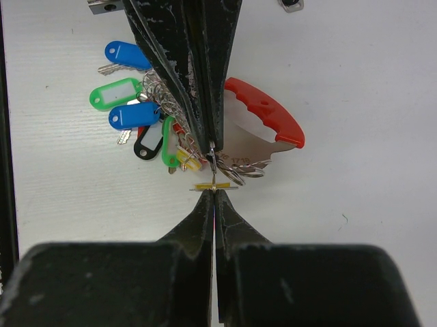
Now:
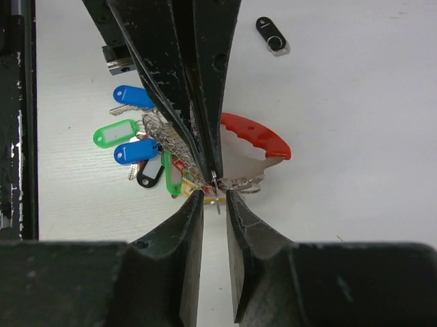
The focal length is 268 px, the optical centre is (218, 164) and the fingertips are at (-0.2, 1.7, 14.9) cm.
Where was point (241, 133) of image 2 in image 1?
[252, 106]
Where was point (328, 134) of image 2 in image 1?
[340, 105]
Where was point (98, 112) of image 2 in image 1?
[82, 69]
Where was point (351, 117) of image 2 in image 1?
[366, 87]
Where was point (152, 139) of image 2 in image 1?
[153, 102]
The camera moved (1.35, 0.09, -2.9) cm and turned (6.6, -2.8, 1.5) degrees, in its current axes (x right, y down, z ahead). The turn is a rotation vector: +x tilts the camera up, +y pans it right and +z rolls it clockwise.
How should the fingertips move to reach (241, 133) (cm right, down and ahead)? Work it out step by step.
Match in image 1: (252, 106)
Lens distortion: small
Without the rotation = (252, 106) rotated by (-6.6, 2.8, -1.5) degrees = (264, 136)
Parallax in x = 264 − 241 = 23 px
Pixels from centre = 264 − 218 = 46 px
Depth = (focal length × move right − pixels from centre × move ahead) ÷ parallax = (268 × 1.35 − 46 × (-2.9)) ÷ 23 = (361.8 − (-133.4)) ÷ 23 = 495.2 ÷ 23 = 21.5 cm
Right of the camera = (x − centre x) × depth ÷ focal length = (241 − 218) × 21.5 ÷ 268 = 1.8 cm
Down from the camera = (y − centre y) × depth ÷ focal length = (133 − 164) × 21.5 ÷ 268 = -2.5 cm
From the fingertips = (right, down, depth) − fingertips = (1.8, -2.5, 21.5) − (-0.2, 1.7, 14.9) = (2.0, -4.2, 6.6) cm
Between the fingers? no
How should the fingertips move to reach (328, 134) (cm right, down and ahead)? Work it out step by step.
Match in image 1: (340, 105)
Lens distortion: small
Without the rotation = (340, 105) rotated by (-6.6, 2.8, -1.5) degrees = (352, 132)
Parallax in x = 352 − 328 = 24 px
Pixels from centre = 352 − 218 = 134 px
Depth = (focal length × move right − pixels from centre × move ahead) ÷ parallax = (268 × 1.35 − 134 × (-2.9)) ÷ 24 = (361.8 − (-388.6)) ÷ 24 = 750.4 ÷ 24 = 31.3 cm
Right of the camera ≈ 13.0 cm
Down from the camera ≈ -3.5 cm
From the fingertips = (right, down, depth) − fingertips = (13.0, -3.5, 31.3) − (-0.2, 1.7, 14.9) = (13.2, -5.2, 16.4) cm
Between the fingers? no
